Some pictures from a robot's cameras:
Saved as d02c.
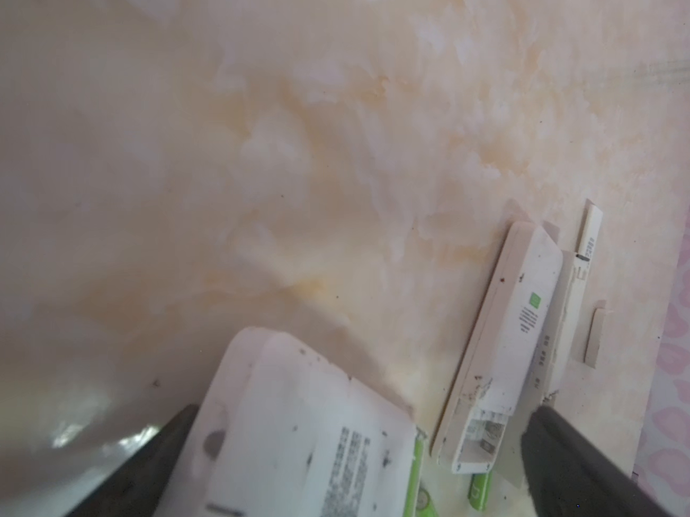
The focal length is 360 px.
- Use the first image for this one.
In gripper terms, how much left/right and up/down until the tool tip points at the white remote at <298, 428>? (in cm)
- 1.6 centimetres left and 0.5 centimetres up.
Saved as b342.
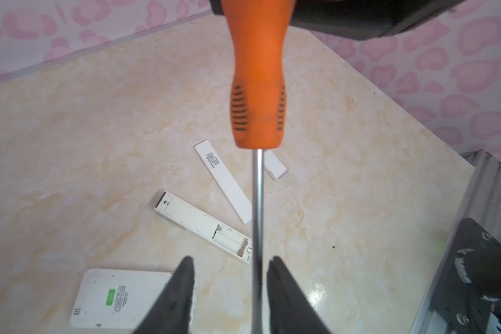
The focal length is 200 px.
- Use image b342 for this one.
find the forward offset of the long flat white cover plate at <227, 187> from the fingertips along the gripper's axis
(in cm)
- 21.9 centimetres forward.
